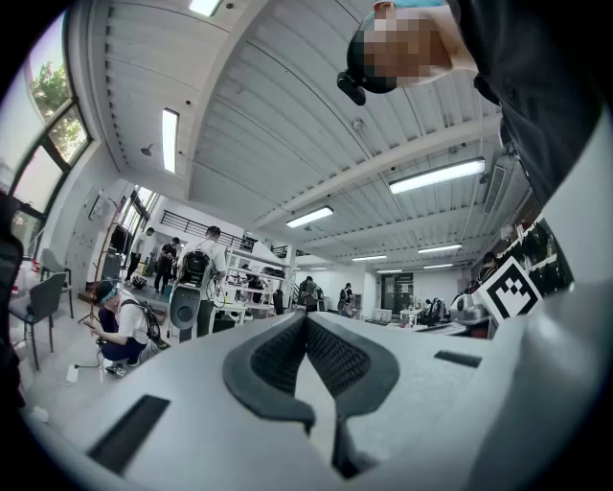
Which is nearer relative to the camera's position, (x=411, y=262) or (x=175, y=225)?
(x=411, y=262)

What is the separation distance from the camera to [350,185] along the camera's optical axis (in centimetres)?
221.1

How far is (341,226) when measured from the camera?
3.66 metres

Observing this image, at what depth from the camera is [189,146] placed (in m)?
1.39

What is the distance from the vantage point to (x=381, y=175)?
188.2cm

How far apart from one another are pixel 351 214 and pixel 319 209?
0.99 metres

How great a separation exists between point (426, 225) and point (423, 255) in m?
2.92

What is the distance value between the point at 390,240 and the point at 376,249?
3.352ft

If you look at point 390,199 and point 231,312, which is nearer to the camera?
point 390,199

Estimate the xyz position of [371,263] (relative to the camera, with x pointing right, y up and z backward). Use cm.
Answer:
(284.1, -85.3, -585.9)

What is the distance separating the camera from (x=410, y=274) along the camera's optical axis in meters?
5.62

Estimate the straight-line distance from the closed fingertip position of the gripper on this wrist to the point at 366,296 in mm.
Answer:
6279

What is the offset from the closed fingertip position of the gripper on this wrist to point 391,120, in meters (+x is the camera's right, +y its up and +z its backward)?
(0.898, 1.350, -0.995)

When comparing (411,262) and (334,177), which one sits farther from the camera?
(411,262)

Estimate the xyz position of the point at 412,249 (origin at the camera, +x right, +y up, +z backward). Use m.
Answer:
(3.682, -0.219, -4.291)

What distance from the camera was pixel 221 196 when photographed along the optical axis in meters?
2.88

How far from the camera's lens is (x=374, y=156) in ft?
5.24

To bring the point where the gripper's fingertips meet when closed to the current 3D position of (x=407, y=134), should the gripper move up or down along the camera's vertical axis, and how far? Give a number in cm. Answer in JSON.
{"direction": "up", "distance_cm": 128.9}

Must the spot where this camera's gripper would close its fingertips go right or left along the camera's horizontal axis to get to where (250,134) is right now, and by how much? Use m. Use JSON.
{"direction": "left", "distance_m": 0.694}

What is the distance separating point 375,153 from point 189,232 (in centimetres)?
907.6

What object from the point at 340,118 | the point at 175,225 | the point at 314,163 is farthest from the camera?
the point at 175,225

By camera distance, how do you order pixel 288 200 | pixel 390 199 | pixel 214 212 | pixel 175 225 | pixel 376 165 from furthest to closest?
pixel 175 225 → pixel 214 212 → pixel 288 200 → pixel 390 199 → pixel 376 165

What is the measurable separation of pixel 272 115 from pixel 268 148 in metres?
0.48

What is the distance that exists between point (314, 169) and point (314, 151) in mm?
305

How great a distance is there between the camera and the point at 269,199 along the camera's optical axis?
2904mm

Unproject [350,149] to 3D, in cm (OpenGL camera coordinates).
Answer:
(56.1, 118.0, -157.3)

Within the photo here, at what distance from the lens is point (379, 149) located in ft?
4.86
